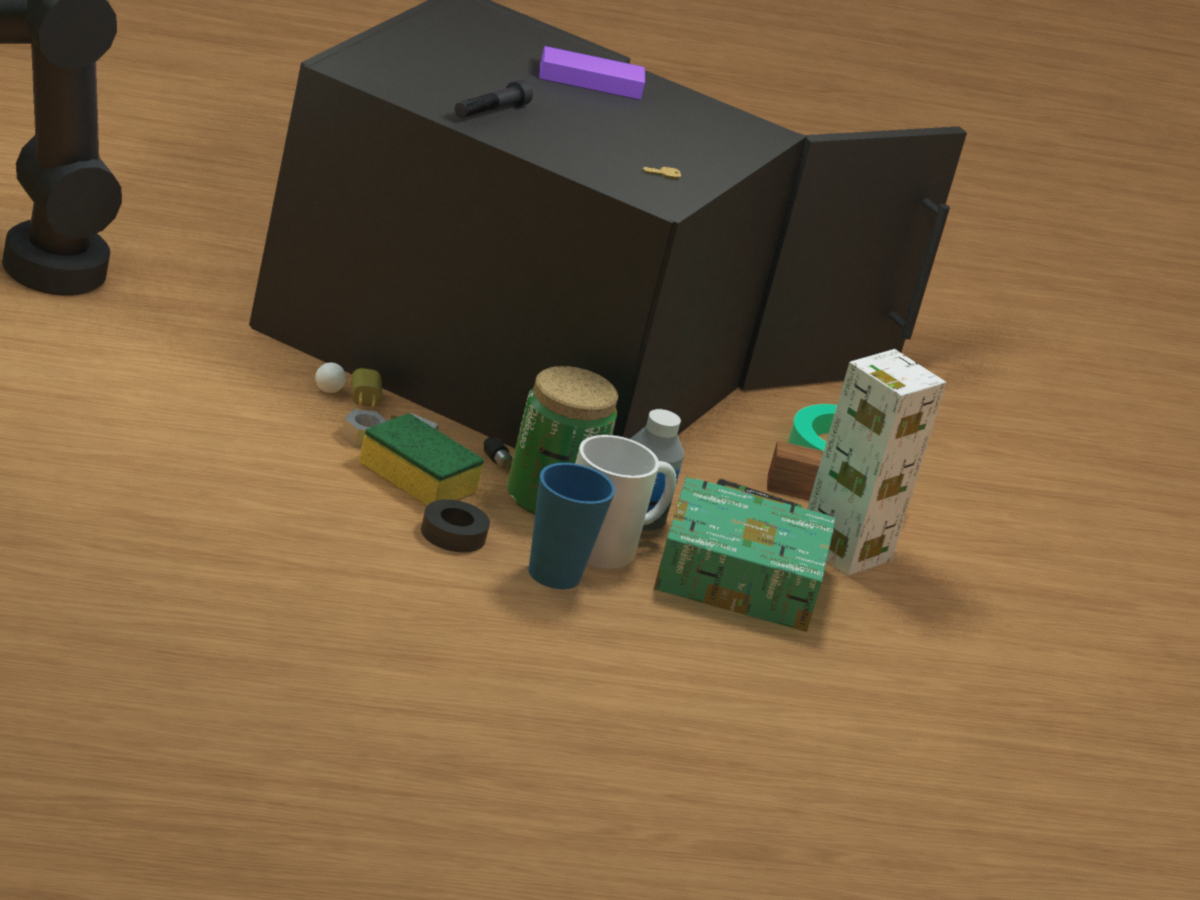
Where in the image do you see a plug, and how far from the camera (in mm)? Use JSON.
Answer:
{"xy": [497, 452], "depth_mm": 3409}

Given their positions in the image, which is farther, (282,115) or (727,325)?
(282,115)

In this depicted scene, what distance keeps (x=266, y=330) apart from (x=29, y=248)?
0.245 meters

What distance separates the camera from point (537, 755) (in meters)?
3.001

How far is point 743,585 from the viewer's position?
3.263m

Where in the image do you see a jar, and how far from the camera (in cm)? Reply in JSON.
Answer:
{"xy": [558, 425], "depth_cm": 329.7}

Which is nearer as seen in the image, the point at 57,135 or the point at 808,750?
the point at 808,750

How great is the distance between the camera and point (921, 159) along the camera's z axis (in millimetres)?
3622

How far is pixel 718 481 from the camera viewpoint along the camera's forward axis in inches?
137.22

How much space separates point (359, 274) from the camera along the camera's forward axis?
3.465m

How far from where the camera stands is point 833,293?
3.657 meters

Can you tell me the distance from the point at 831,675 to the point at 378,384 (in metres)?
0.555

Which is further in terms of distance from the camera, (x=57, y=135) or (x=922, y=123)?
(x=922, y=123)

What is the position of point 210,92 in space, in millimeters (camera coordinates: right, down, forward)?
(-438, -402, 4012)

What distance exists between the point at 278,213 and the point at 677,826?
845mm

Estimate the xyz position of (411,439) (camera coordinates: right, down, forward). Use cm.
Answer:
(-17.7, -1.0, 334.6)

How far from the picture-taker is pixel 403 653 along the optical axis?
3.092 m

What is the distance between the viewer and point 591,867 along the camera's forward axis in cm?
287.8

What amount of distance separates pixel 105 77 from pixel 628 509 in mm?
1034
